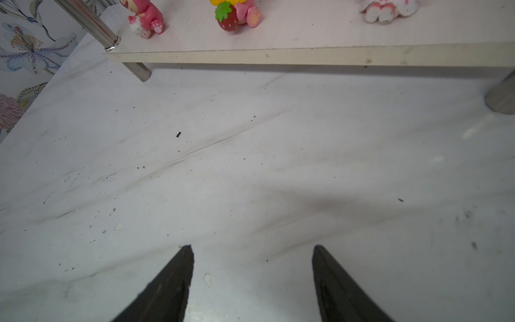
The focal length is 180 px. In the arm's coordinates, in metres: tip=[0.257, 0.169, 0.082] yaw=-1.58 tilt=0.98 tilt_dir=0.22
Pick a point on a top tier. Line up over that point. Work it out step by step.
Top tier: pixel (456, 32)
Spot straight below the gripper: (276, 253)
Error right in the image ~ 0.136 m
Error up in the image ~ 0.112 m
Image right, in the arm's axes = (cos(yaw), sin(yaw)) = (cos(-1.58), sin(-1.58)) = (-0.009, -1.000)
Image up, in the arm's axes = (-sin(yaw), cos(yaw)) = (1.000, -0.009)
Move = error right * image right + error up * image up = 0.136 * (-0.009, -1.000) + 0.112 * (1.000, -0.009) = (0.111, -0.137) m
Target = tip + move = (0.257, 0.169) + (0.111, -0.137) = (0.368, 0.032) m
Length of the move = sqrt(0.111**2 + (-0.137)**2) = 0.176 m
Lined up to begin with (within 0.02 m)? 0.176 >= 0.02, so no
